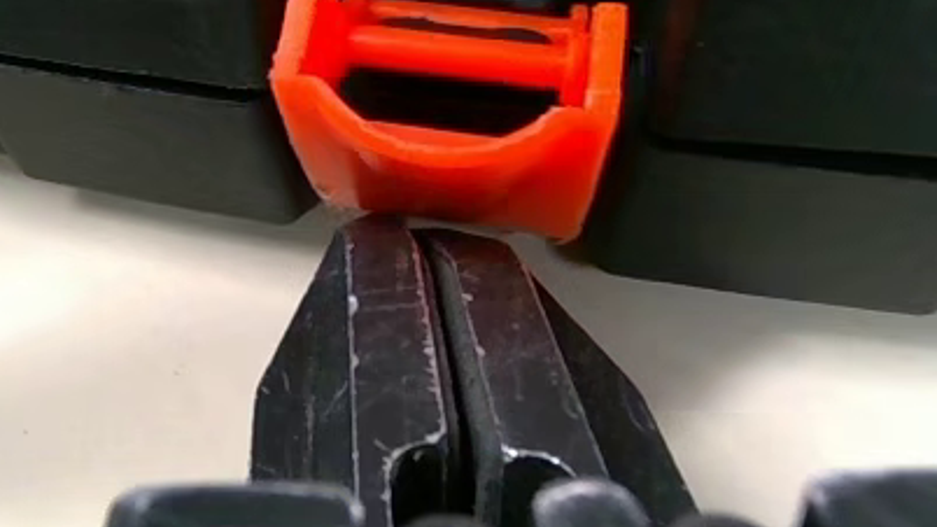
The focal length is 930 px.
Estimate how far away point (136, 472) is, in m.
0.10
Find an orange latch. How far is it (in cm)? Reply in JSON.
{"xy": [527, 178], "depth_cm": 7.8}
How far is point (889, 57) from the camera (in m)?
0.07
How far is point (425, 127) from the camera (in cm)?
8.1
